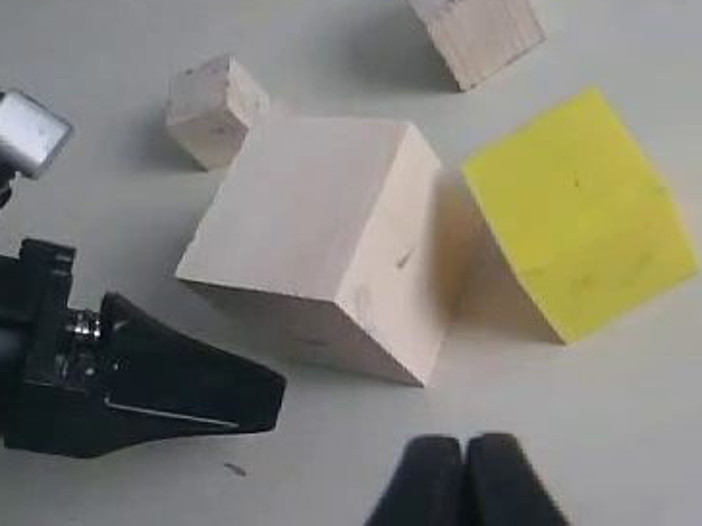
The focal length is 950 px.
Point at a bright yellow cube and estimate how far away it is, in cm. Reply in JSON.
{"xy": [577, 207], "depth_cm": 33.9}
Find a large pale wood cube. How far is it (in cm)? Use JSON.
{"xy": [336, 232], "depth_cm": 35.2}
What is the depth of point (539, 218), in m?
0.343
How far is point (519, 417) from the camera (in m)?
0.374
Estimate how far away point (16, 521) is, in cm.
45.6
